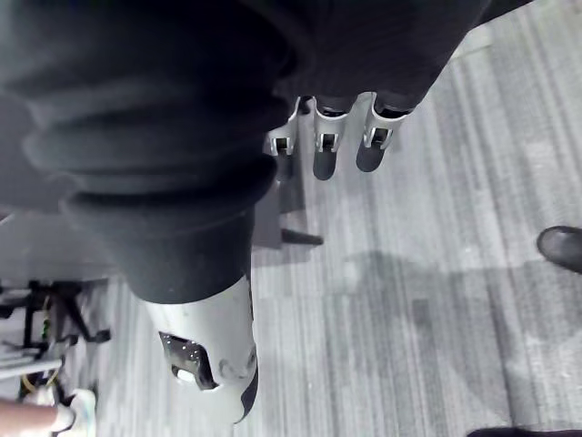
- farther from viewpoint the spot at <415, 148> vs the spot at <194, 331>: the spot at <415, 148>
- farther from viewpoint the spot at <316, 234> vs the spot at <61, 73>: the spot at <316, 234>
- farther from viewpoint the spot at <425, 353> vs the spot at <406, 79>: the spot at <425, 353>
- the spot at <355, 255> z distance from camera: 66.5 cm
- Euclidean distance the spot at <355, 255> to the spot at <425, 353>: 24.5 cm
